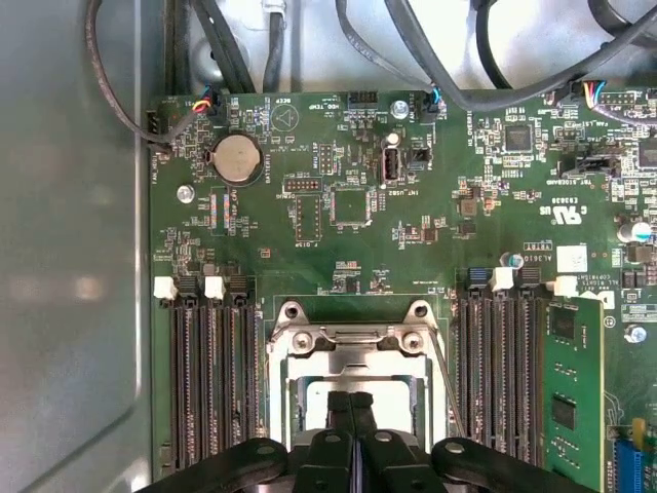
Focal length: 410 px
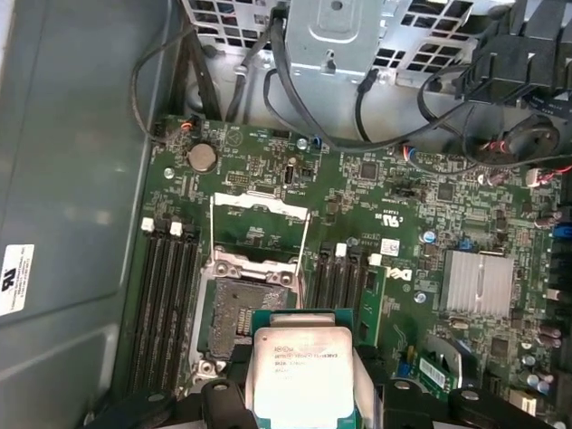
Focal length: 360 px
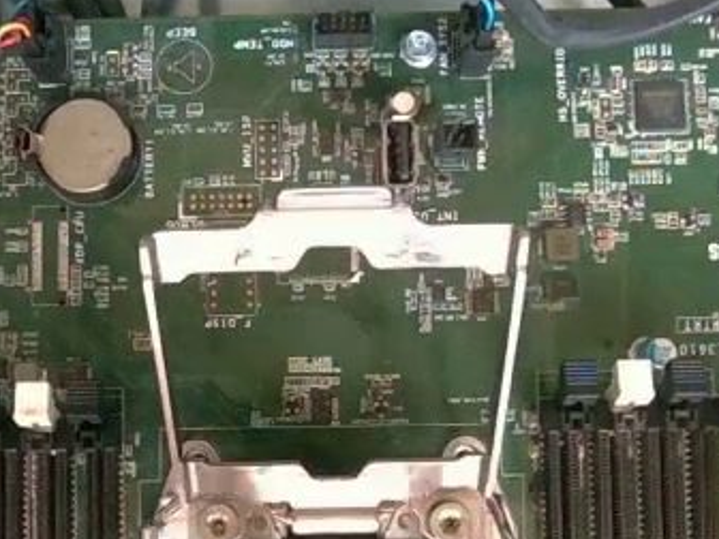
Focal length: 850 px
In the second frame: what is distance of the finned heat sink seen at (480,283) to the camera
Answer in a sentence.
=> Along the camera's viewing axis, the finned heat sink seen at (480,283) is 24.9 centimetres out.
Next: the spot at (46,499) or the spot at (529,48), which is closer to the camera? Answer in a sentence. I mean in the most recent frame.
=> Between the spot at (529,48) and the spot at (46,499), the nearer to the camera turns out to be the spot at (46,499).
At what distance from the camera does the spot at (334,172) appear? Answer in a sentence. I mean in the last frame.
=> The camera is separated from the spot at (334,172) by 18.5 centimetres.
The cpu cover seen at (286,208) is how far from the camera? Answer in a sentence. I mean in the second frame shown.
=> The cpu cover seen at (286,208) appears at a camera distance of 26.4 centimetres.
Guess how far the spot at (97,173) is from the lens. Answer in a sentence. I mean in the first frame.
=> The distance between the lens and the spot at (97,173) is 14.5 centimetres.
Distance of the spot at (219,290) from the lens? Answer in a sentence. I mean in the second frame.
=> Relative to the camera, the spot at (219,290) sits at a depth of 25.5 centimetres.
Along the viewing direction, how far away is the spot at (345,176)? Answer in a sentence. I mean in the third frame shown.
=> The spot at (345,176) is at a depth of 18.4 centimetres.
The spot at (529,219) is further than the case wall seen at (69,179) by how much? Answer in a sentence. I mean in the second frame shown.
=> Relative to the camera, the spot at (529,219) is deeper than the case wall seen at (69,179) by 8.2 centimetres.
